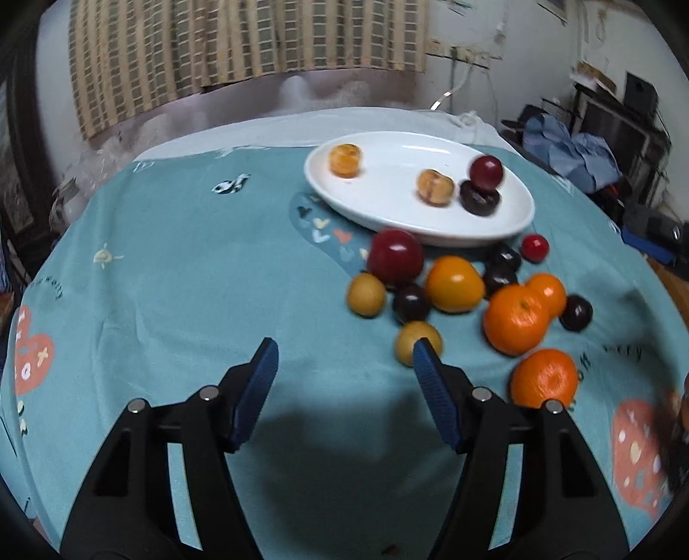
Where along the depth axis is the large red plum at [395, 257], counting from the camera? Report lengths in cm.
Close to 16.7 cm.
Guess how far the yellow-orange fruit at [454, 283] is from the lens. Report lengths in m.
0.159 m or so.
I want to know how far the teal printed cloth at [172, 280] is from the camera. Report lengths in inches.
Around 7.5 in.
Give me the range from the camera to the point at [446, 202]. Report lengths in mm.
I'd say 248 mm.
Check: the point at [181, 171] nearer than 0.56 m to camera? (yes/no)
Yes.
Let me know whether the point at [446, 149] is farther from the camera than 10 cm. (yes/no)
Yes.
